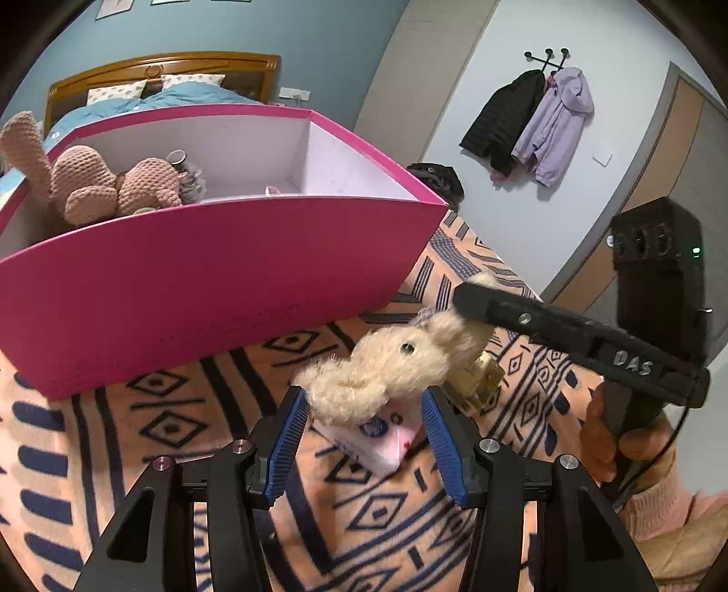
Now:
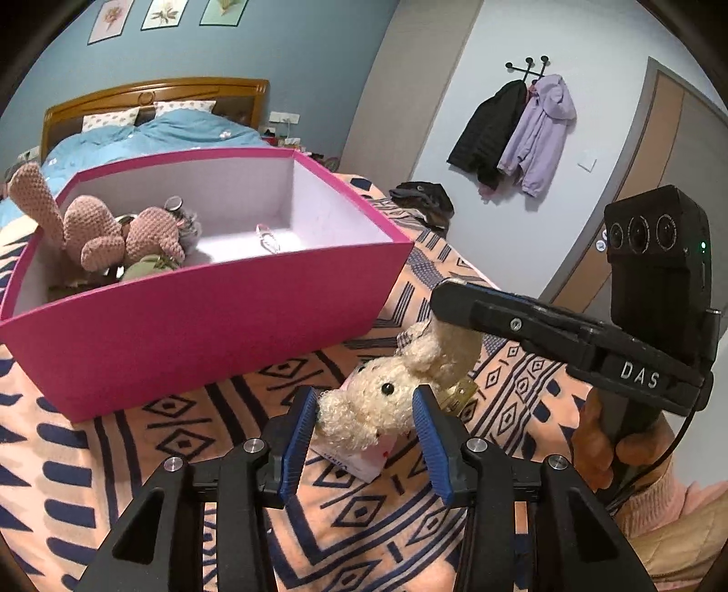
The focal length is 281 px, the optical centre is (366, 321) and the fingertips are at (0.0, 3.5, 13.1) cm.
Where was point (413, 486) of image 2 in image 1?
[435, 482]
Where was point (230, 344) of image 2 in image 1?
[232, 310]
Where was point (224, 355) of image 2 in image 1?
[225, 322]
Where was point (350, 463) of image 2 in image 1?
[365, 455]
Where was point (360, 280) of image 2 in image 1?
[381, 242]
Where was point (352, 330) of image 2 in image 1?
[371, 301]
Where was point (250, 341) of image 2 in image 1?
[255, 307]
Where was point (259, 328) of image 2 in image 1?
[266, 290]
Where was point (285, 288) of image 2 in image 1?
[300, 243]
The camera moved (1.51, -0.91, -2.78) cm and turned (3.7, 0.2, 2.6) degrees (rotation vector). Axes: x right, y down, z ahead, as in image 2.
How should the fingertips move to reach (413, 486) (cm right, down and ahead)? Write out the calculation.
Match in image 1: (435, 482)
Lens distortion: too large to triangulate
Depth by eye ≈ 17.4 cm
Right of the camera ≈ 3.3 cm
Down from the camera ≈ 11.7 cm
Offset = (right, down, depth) - fingertips = (3.3, 11.7, 17.4) - (0.0, 3.5, 13.1) = (3.3, 8.2, 4.3) cm
Between the fingers? no
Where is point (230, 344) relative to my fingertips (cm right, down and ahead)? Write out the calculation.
Match in image 1: (232, 310)
Lens distortion: too large to triangulate
Depth by eye ≈ 16.7 cm
Right of the camera ≈ -8.8 cm
Down from the camera ≈ 1.5 cm
Offset = (right, down, depth) - fingertips = (-8.8, 1.5, 16.7) - (0.0, 3.5, 13.1) = (-8.8, -2.0, 3.6) cm
Between the fingers? no
